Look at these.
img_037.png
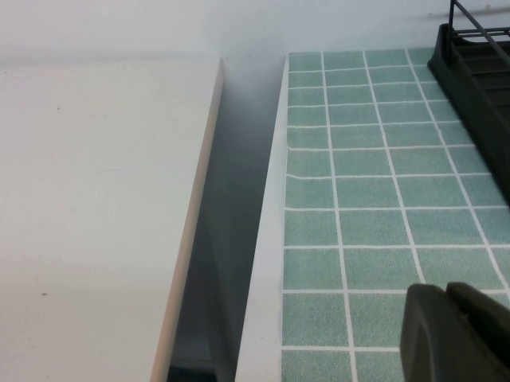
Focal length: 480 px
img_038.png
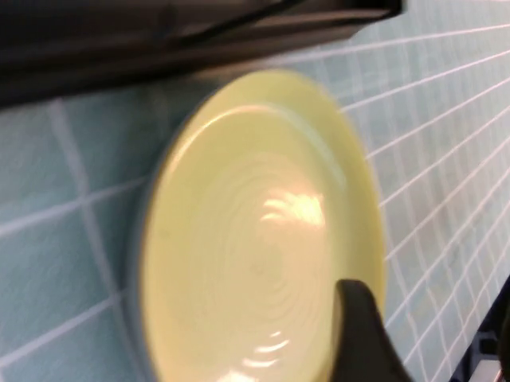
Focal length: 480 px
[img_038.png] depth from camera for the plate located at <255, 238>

26.0cm.

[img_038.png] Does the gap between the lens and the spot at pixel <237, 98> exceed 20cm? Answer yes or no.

Yes.

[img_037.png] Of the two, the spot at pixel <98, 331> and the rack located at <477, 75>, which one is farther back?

The rack located at <477, 75>.

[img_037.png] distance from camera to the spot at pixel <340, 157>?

44.8cm.

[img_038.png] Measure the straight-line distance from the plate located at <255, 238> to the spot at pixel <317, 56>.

14.0cm.

